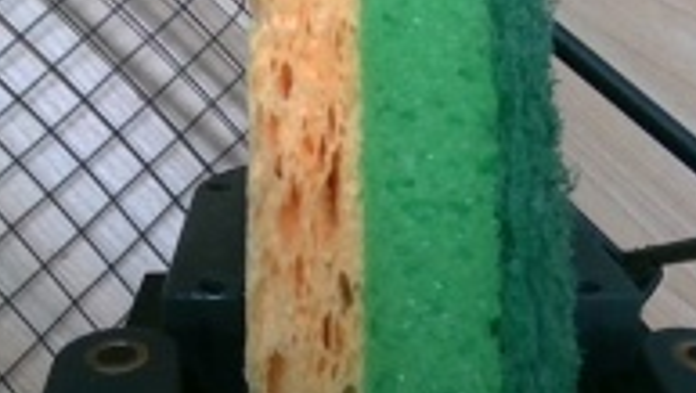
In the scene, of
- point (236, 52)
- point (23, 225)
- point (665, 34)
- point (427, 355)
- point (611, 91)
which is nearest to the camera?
point (427, 355)

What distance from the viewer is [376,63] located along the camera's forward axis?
0.217 ft

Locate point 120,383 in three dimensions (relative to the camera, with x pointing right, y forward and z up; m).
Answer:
(-0.019, 0.066, -0.016)

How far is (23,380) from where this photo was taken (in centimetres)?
19.7

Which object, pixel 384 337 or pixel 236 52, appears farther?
pixel 236 52

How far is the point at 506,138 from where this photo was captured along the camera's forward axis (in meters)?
0.066

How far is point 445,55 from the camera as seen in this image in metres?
0.067

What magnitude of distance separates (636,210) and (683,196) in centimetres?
1.6

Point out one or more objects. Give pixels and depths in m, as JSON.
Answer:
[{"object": "layered sponge", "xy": [412, 272], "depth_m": 0.063}]

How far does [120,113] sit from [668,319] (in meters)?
0.167

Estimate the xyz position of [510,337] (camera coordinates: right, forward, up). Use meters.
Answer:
(0.013, 0.062, -0.011)

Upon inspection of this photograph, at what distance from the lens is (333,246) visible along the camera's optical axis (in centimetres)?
6.3

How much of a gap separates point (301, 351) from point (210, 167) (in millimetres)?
162

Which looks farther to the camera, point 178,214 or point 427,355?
point 178,214

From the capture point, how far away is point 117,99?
218 mm

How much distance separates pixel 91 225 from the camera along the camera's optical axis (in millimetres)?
209

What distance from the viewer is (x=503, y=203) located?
2.54 inches
